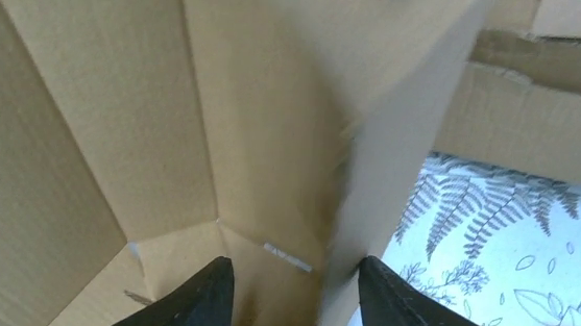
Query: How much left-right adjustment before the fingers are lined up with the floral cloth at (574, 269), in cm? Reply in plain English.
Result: The TCP must translate sideways to align with the floral cloth at (574, 269), by 14.6 cm to the right.
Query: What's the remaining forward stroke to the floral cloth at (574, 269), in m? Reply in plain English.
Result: The approach-axis offset between the TCP and the floral cloth at (574, 269) is 0.046 m.
